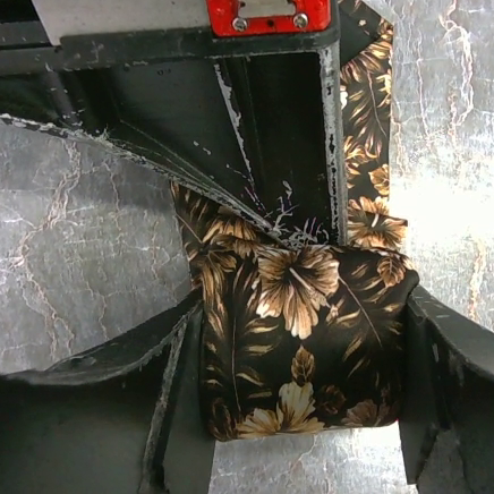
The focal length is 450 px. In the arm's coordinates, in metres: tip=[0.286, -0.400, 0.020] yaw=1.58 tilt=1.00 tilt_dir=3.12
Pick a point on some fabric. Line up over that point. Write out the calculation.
Fabric: pixel (304, 321)
Where the gripper would land: (309, 279)
Error right in the picture ≈ -0.003 m
Error up in the picture ≈ -0.010 m
Picture right, in the arm's axes = (cos(yaw), sin(yaw)) = (cos(1.58), sin(1.58)) = (-0.009, 1.000)
Picture up, in the arm's axes = (-sin(yaw), cos(yaw)) = (-1.000, -0.009)
Move = error right * picture right + error up * picture up = -0.003 * (-0.009, 1.000) + (-0.010) * (-1.000, -0.009) = (0.010, -0.003) m
New position = tip + move = (0.286, -0.400) + (0.010, -0.003) = (0.296, -0.403) m
Distance to move = sqrt(0.010^2 + (-0.003)^2) = 0.010 m
Lined up before moving (within 0.02 m)? 0.010 < 0.02, so yes
